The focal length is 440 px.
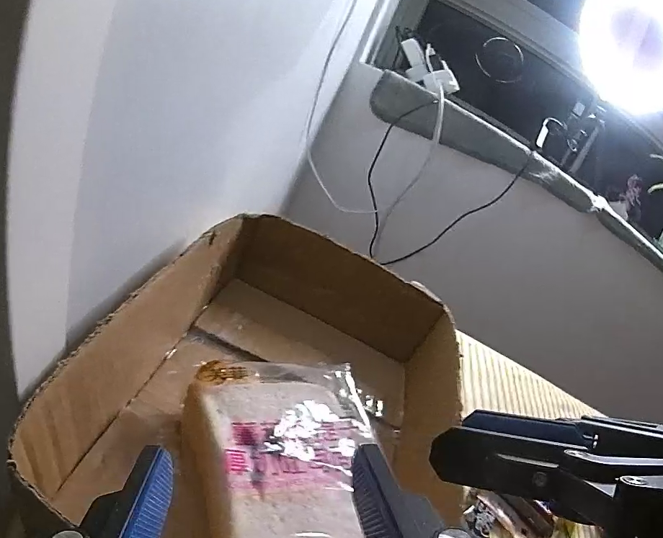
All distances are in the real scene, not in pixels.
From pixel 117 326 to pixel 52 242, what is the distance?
0.063 metres

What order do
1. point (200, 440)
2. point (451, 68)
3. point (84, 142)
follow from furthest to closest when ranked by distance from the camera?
1. point (451, 68)
2. point (200, 440)
3. point (84, 142)

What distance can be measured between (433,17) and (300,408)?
1.436m

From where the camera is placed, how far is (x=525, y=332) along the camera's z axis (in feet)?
2.557

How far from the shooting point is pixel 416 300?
32.3 centimetres

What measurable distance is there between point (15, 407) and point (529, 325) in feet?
2.673

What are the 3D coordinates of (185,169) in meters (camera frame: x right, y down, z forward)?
(-0.078, -0.056, 0.229)

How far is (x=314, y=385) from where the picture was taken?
0.215 m

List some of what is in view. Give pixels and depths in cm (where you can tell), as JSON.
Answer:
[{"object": "clear-wrapped white bread slice", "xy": [286, 510]}, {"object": "open brown cardboard box", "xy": [328, 325], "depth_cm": 34.1}]

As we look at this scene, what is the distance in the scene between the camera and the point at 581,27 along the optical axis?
0.652 m

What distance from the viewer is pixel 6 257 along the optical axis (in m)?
0.095

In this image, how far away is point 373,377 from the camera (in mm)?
310

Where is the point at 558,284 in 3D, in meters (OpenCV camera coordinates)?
(0.416, 0.013, 0.733)

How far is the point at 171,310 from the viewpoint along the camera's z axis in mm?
230

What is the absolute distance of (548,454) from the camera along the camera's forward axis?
0.111 metres

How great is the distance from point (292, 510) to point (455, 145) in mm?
636

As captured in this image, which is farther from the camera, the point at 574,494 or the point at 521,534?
the point at 521,534

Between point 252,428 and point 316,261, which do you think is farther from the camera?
point 316,261
